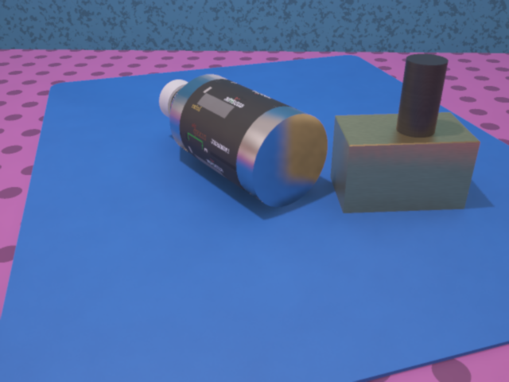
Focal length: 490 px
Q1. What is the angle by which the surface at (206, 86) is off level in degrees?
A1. 17

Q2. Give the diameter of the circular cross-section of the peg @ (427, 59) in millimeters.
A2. 21

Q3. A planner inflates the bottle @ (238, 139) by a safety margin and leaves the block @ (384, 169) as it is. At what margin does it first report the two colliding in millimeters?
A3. 6

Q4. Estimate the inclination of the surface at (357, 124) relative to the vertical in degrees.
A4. 90

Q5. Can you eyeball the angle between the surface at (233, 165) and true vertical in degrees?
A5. 1

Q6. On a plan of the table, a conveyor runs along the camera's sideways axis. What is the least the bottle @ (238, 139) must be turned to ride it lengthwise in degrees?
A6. 53

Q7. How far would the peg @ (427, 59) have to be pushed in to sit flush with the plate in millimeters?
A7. 41

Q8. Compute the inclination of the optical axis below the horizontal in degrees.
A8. 31

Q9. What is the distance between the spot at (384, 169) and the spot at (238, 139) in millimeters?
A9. 83

